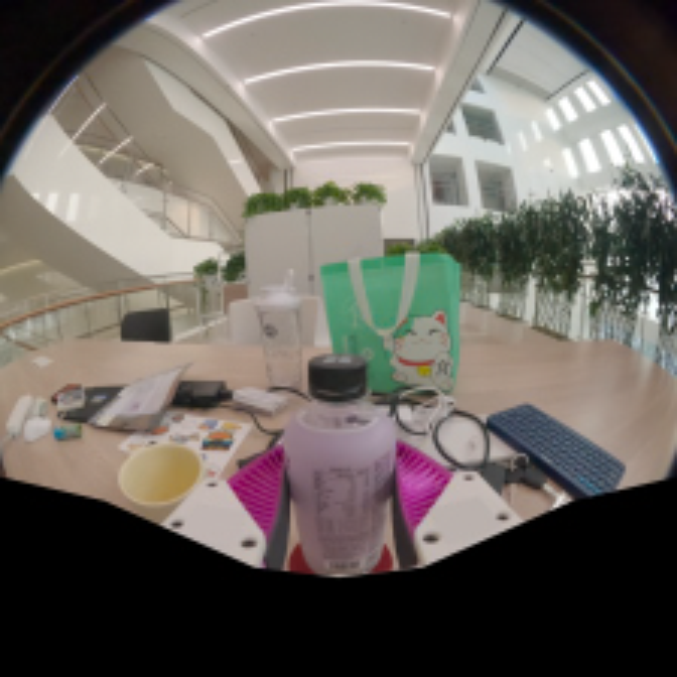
camera to the surface at (279, 430) distance pls
0.39m
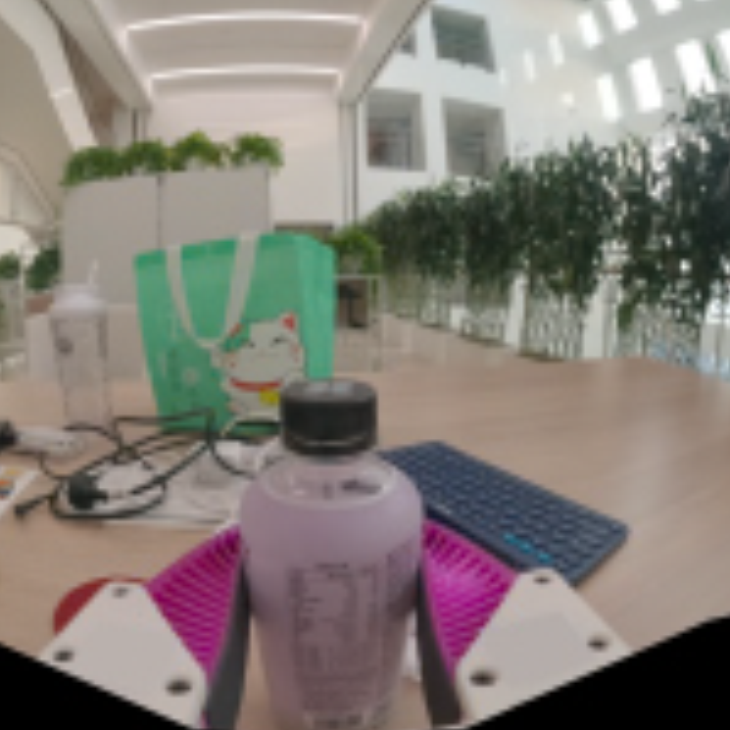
camera to the dark keyboard at pixel (531, 507) distance pls
0.35m
